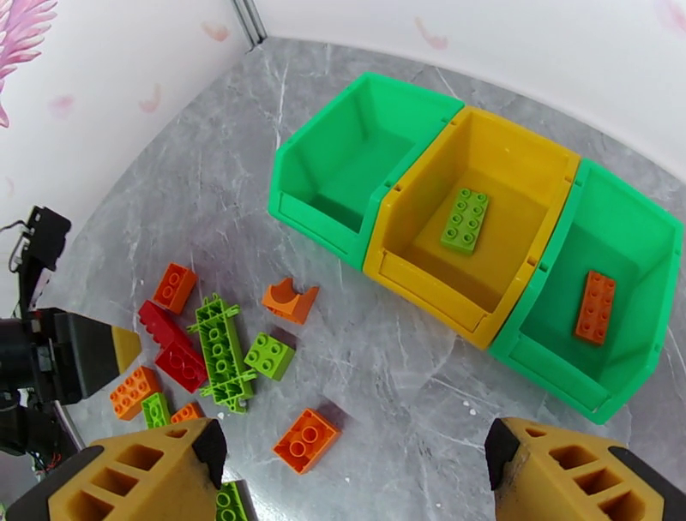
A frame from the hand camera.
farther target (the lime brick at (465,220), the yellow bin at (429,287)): lime brick
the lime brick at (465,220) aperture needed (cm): 3
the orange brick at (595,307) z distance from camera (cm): 26
